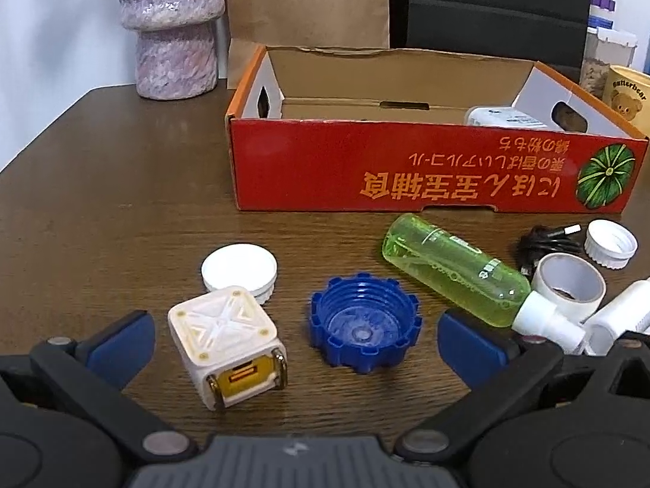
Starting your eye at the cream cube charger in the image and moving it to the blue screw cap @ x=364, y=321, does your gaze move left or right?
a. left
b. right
b
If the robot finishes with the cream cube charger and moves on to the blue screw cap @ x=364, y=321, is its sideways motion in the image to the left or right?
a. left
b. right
b
